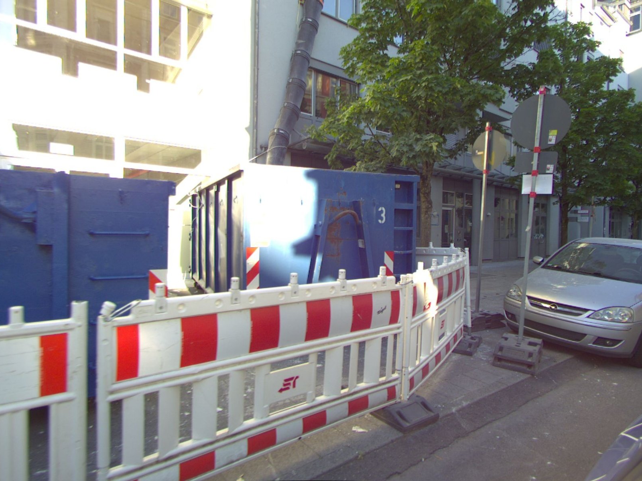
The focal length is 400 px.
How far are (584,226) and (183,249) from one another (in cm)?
2950

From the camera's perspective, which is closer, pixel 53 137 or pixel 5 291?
pixel 5 291

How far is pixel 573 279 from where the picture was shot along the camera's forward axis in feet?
17.1

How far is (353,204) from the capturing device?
16.2ft

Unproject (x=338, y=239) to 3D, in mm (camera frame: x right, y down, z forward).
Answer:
(207, -14, 4881)

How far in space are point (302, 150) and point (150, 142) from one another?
404 cm

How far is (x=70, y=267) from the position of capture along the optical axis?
2.75 meters

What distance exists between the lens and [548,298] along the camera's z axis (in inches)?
201

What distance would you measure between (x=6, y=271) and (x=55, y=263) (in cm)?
33

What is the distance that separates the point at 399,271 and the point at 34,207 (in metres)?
4.01

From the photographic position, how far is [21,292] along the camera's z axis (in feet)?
8.57

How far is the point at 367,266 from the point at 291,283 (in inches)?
39.3

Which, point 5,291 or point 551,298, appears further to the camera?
point 551,298

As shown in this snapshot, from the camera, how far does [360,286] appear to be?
5.00m

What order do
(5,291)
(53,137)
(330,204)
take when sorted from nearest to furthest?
(5,291), (330,204), (53,137)

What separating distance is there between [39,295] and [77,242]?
0.40 m

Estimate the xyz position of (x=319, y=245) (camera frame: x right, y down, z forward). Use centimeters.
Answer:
(-1, 6, 457)

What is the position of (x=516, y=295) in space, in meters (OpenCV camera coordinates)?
(2.62, 0.71, 5.41)

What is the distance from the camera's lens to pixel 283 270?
4.59 metres

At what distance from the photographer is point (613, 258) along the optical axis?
5.60 m

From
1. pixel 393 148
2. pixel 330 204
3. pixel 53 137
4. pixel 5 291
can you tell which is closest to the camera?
pixel 5 291

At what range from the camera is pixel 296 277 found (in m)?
4.64

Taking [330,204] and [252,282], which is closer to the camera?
[252,282]
